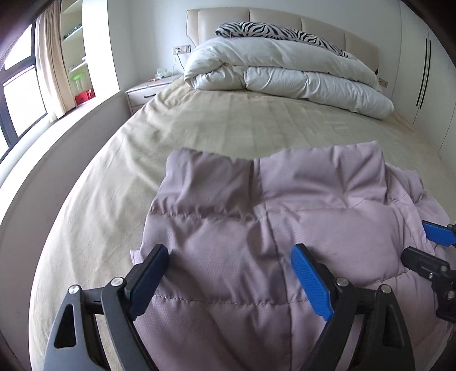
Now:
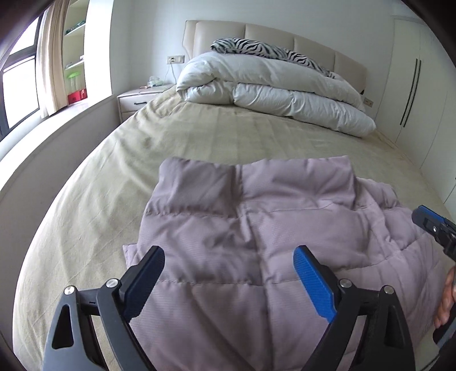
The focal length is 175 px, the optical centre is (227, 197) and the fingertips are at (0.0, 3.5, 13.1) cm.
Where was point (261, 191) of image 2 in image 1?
[283, 189]
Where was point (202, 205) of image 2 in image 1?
[217, 206]
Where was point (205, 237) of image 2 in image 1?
[220, 245]
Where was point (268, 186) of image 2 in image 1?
[290, 183]
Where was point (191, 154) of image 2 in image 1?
[203, 145]
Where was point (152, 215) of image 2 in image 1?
[158, 214]
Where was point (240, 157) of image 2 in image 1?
[256, 145]
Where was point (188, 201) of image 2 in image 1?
[200, 202]
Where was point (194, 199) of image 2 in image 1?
[207, 199]
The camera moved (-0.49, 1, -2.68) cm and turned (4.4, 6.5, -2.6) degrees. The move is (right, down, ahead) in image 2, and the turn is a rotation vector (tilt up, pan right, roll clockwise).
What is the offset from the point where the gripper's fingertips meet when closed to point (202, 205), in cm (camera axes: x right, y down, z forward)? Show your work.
Match in image 1: (217, 206)
Lens distortion: small
Without the rotation = (217, 206) rotated by (-4.4, -6.5, 2.6) degrees = (196, 219)
Disparity in y = 219 - 205 = 14 px
Pixels from centre = 219 - 197 = 22 px
Depth = (focal length * move down - pixels from centre * move ahead) / disparity = (175 * 1 - 22 * (-2.68)) / 14 = (175 - (-58.96)) / 14 = 233.96 / 14 = 16.7 cm
Right of the camera = (x - centre x) * depth / focal length = (202 - 227) * 16.7 / 175 = -2.4 cm
Down from the camera = (y - centre y) * depth / focal length = (205 - 197) * 16.7 / 175 = 0.8 cm
Offset = (right, down, depth) - fingertips = (-2.4, 0.8, 16.7) - (0.0, 3.5, 13.1) = (-2.4, -2.7, 3.6) cm
Between the fingers? no
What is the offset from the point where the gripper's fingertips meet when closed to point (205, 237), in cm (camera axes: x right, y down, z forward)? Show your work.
Match in image 1: (220, 245)
Lens distortion: small
Without the rotation = (220, 245) rotated by (-4.4, -6.5, 2.6) degrees = (197, 260)
Disparity in y = 260 - 237 = 23 px
Pixels from centre = 260 - 197 = 63 px
Depth = (focal length * move down - pixels from centre * move ahead) / disparity = (175 * 1 - 63 * (-2.68)) / 23 = (175 - (-168.84)) / 23 = 343.84 / 23 = 14.9 cm
Right of the camera = (x - centre x) * depth / focal length = (205 - 227) * 14.9 / 175 = -1.9 cm
Down from the camera = (y - centre y) * depth / focal length = (237 - 197) * 14.9 / 175 = 3.4 cm
Offset = (right, down, depth) - fingertips = (-1.9, 3.4, 14.9) - (0.0, 3.5, 13.1) = (-1.9, -0.1, 1.8) cm
Between the fingers? no
